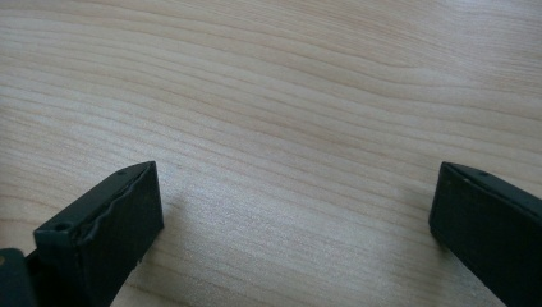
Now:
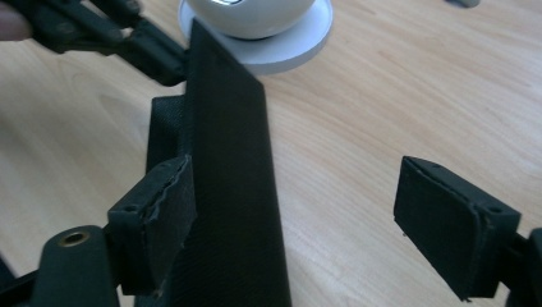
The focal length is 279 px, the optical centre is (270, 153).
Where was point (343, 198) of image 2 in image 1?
[165, 133]
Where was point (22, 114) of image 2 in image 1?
out of view
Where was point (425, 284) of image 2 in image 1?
[345, 241]
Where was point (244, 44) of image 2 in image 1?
out of view
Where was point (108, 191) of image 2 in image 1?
out of view
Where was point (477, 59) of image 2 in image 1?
out of view
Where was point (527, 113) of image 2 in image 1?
out of view
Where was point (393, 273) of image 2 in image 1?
[278, 241]
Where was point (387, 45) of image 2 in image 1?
out of view
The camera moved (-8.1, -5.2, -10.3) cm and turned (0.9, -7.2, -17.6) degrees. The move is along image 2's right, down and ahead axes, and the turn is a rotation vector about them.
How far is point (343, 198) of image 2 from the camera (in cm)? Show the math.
Match in image 1: (165, 133)
Lens distortion: small
With the camera's turn undone = (165, 133) rotated by (-0.9, 7.2, 17.6) degrees = (213, 114)
Parallax in x = 213 - 343 = -130 px
Pixels from centre = 213 - 270 = -57 px
Depth = (focal length · move right - pixels from centre · move ahead) / parallax = (279 · (-8.1) - (-57) · (-10.3)) / (-130) = (-2259.9 - 587.1) / (-130) = -2847 / (-130) = 21.9 cm
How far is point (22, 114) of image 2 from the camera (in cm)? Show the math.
Match in image 1: out of view, so can't triangulate
Depth by eye ≈ 24.8 cm
